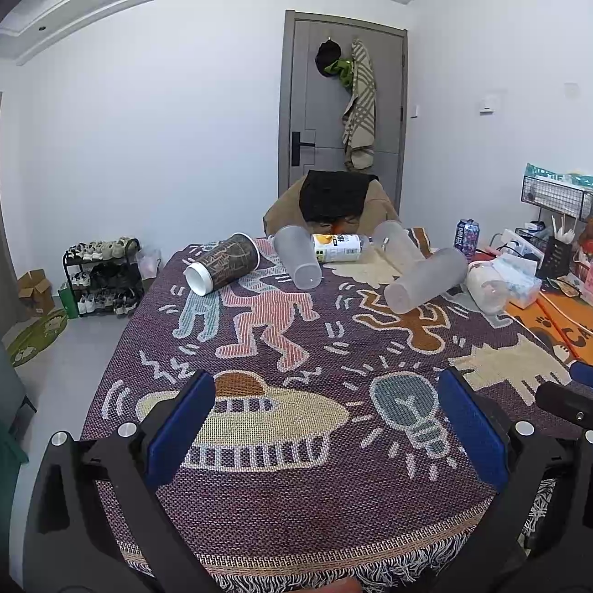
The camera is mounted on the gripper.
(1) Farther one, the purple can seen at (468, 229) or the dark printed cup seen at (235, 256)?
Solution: the purple can
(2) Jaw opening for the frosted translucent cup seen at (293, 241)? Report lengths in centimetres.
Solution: 6.9 centimetres
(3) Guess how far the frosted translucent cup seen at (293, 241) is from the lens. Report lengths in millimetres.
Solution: 570 millimetres
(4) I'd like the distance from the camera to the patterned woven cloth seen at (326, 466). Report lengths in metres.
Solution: 0.222 metres
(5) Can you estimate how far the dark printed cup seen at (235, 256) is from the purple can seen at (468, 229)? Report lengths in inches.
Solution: 22.6 inches
